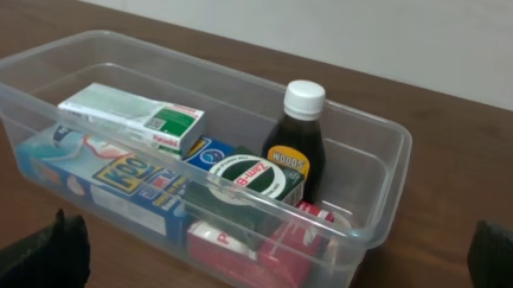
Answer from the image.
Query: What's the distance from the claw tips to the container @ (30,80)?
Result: 326 millimetres.
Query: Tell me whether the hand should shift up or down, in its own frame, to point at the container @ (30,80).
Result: Down.
